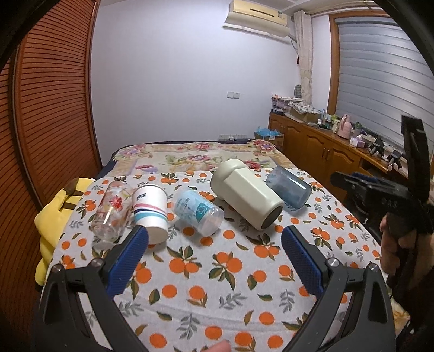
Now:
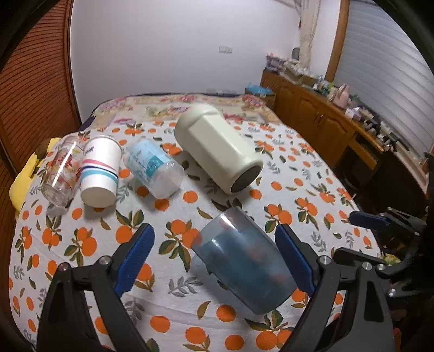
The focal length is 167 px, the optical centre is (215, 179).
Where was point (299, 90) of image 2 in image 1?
[305, 128]
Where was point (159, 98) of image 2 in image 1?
[176, 146]
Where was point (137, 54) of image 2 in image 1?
[151, 101]
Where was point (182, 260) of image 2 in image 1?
[229, 282]
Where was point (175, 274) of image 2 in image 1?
[224, 292]
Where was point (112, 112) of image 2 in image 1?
[133, 158]
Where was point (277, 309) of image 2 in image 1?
[306, 312]
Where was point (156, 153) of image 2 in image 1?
[202, 200]
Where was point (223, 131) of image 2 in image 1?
[251, 181]
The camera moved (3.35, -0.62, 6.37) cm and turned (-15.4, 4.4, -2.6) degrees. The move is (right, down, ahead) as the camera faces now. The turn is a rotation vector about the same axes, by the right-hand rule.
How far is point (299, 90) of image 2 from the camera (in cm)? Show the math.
In image 1: (305, 128)
Lens distortion: too large to triangulate
Depth ≈ 138.2 cm
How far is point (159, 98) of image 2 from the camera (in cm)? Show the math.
In image 1: (176, 146)
Lens distortion: too large to triangulate
Depth ≈ 113.5 cm
